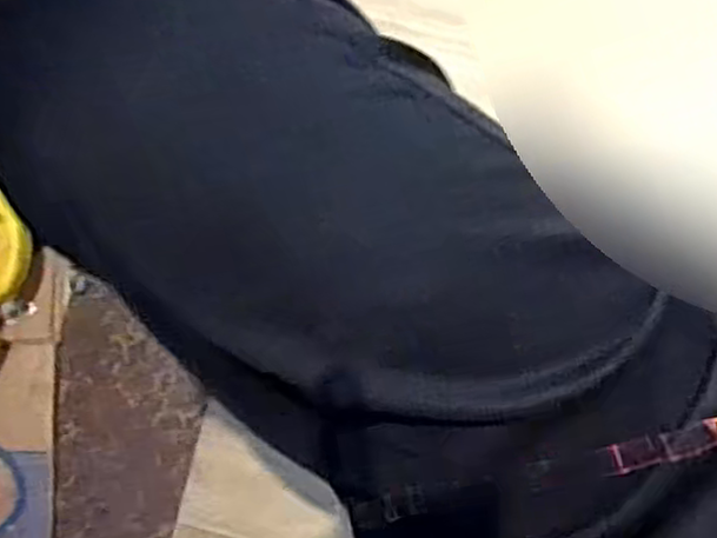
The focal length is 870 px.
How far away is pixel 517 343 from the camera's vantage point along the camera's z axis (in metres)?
0.31

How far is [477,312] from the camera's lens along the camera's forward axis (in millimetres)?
308

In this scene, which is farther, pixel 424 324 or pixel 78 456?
pixel 78 456

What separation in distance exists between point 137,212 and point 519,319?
0.14 metres

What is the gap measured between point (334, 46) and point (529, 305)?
111 millimetres

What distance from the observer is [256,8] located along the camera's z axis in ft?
0.97

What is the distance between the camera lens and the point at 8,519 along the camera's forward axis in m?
0.73

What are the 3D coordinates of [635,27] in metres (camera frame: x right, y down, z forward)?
(0.312, -0.268, 1.002)

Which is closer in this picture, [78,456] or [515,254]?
[515,254]

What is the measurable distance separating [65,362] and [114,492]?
0.13 meters

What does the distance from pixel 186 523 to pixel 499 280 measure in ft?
1.72

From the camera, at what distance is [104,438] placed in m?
0.77

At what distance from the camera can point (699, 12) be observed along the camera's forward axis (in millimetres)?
1002

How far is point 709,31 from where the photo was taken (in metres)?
1.00

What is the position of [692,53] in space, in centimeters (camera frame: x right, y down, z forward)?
(37.7, -24.0, 99.9)

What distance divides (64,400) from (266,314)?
0.55 m

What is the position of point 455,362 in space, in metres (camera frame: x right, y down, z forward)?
(0.034, 0.033, 0.305)

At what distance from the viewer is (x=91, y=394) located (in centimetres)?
78.2

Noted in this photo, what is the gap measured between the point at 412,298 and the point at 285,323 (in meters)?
0.05

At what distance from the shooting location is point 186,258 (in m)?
0.29

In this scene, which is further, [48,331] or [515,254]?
[48,331]
